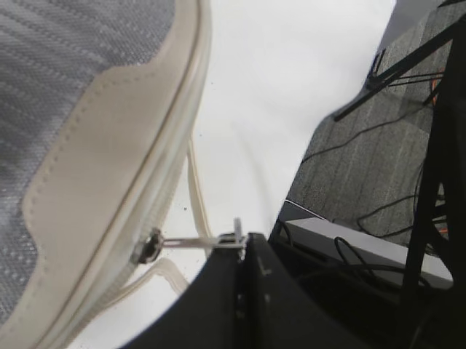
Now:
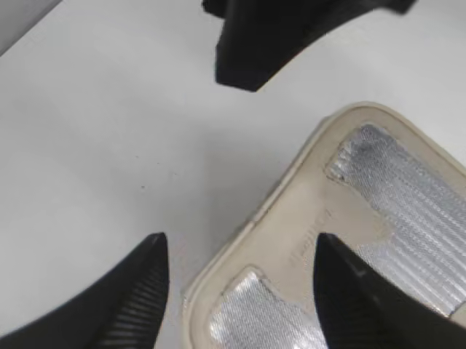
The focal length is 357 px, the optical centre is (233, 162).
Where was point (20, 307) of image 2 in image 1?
out of view
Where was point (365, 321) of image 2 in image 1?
on the gripper
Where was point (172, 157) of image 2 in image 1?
out of view
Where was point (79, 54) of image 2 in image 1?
out of view
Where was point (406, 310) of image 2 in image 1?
on the gripper
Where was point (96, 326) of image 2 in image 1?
on the gripper
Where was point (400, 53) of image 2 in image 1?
out of view
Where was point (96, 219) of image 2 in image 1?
out of view
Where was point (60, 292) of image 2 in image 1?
out of view
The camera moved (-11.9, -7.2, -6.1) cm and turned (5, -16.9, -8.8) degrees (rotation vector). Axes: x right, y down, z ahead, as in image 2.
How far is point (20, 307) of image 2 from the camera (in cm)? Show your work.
In image 1: out of view, so can't triangulate
Estimated depth: about 32.9 cm
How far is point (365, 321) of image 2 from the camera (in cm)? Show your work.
In image 1: it moves with the camera, so can't triangulate
Estimated depth: about 7.8 cm
